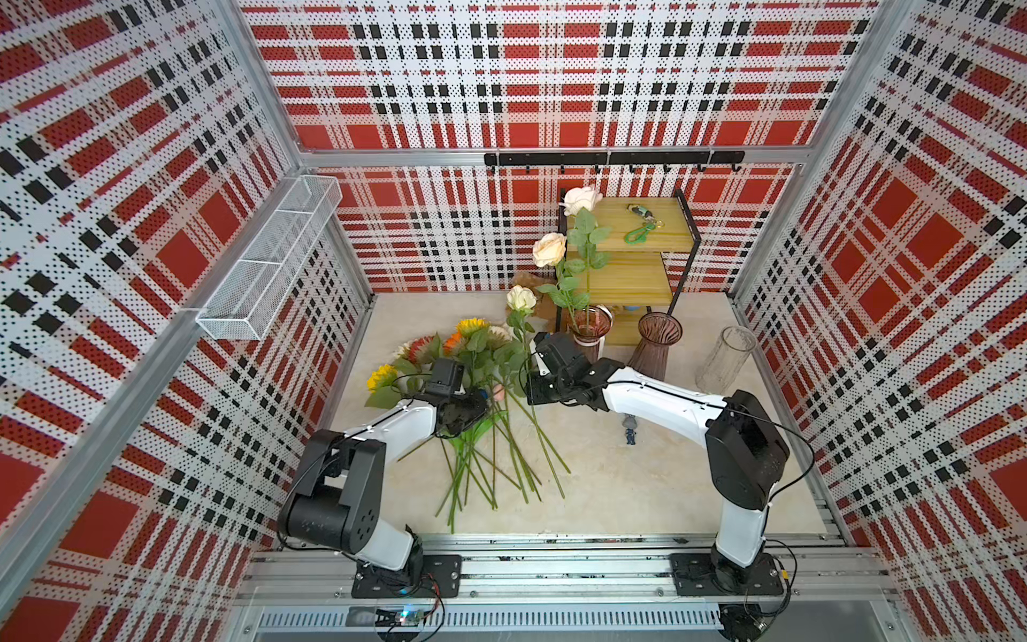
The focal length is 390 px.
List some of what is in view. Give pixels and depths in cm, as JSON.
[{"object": "red gerbera flower", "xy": [420, 351], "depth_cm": 98.8}, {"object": "cream gerbera flower", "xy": [403, 350], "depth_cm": 103.1}, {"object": "black hook rail", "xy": [665, 159], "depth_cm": 91.3}, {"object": "green lanyard keychain", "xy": [637, 236], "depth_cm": 87.4}, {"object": "clear glass vase", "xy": [734, 346], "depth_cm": 86.7}, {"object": "small grey figurine keychain", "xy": [630, 422], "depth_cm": 94.8}]
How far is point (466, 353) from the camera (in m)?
1.018
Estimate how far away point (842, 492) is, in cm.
86.8
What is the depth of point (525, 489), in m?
0.859
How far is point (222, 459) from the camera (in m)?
0.706
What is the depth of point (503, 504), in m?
0.837
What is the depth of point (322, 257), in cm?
105.5
